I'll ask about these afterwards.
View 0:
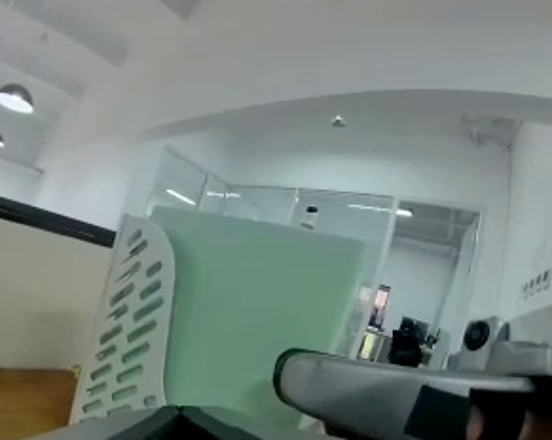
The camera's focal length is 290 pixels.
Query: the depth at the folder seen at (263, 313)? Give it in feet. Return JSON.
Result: {"answer_ft": 0.7}
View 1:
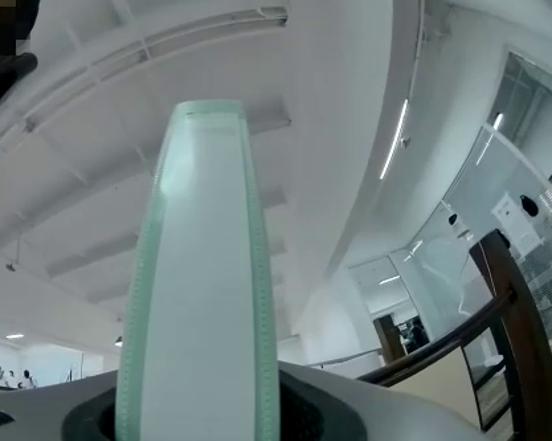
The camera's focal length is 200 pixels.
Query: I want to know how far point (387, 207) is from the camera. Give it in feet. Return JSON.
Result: {"answer_ft": 12.1}
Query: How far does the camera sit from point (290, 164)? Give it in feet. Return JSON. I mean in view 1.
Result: {"answer_ft": 10.3}
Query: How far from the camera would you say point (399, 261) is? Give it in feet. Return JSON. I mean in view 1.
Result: {"answer_ft": 11.6}
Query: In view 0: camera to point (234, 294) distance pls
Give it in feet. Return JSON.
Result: {"answer_ft": 0.8}
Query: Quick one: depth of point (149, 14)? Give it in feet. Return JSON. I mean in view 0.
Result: {"answer_ft": 9.5}
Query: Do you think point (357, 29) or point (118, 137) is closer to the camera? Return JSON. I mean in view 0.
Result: {"answer": "point (357, 29)"}
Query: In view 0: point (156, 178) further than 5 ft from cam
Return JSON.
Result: {"answer": true}
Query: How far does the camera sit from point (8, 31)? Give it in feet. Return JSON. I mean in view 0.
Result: {"answer_ft": 8.3}
